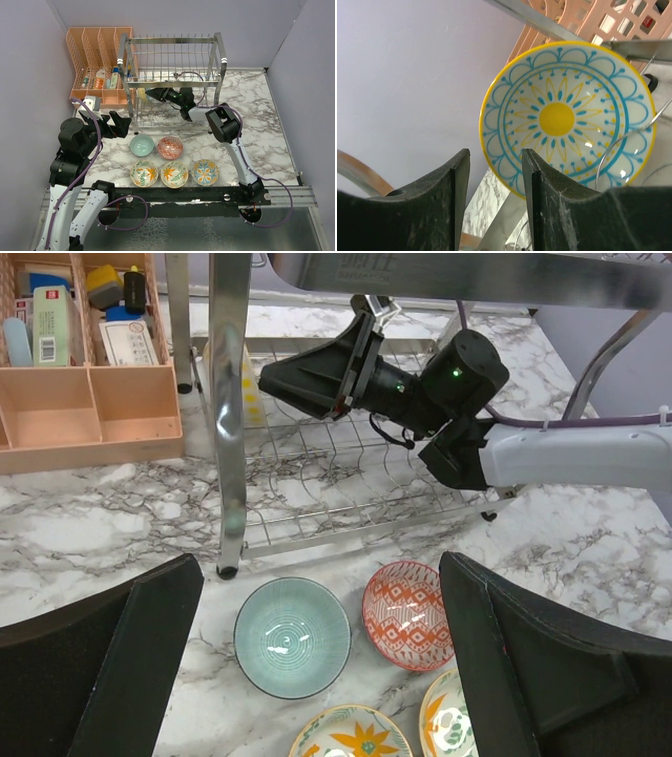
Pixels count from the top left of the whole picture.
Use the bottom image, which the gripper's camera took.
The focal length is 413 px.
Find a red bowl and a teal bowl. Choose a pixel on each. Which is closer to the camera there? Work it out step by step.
Red bowl: pixel (410, 615), depth ≈ 48.7 cm
Teal bowl: pixel (290, 636), depth ≈ 43.5 cm
Comparison: 43.5 < 48.7
Closer to the camera: teal bowl
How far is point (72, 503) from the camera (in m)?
0.44
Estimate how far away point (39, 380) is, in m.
0.41
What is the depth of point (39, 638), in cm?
7.5
